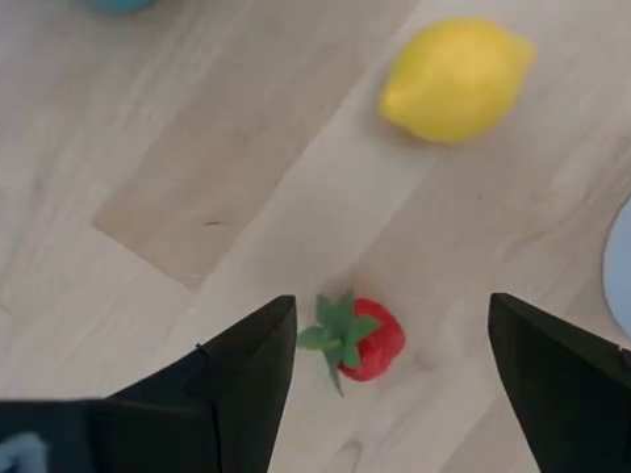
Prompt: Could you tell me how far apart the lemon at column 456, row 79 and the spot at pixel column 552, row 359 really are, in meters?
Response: 0.101 m or so.

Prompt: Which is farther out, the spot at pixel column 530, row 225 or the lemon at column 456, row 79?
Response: The spot at pixel column 530, row 225 is the farther one.

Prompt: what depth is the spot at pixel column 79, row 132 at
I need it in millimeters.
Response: The camera is 170 mm from the spot at pixel column 79, row 132.

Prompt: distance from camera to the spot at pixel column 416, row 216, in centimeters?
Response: Estimated at 18.2 cm.

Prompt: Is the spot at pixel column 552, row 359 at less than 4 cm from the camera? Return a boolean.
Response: False

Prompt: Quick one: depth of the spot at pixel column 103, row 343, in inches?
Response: It's 7.1 in away.

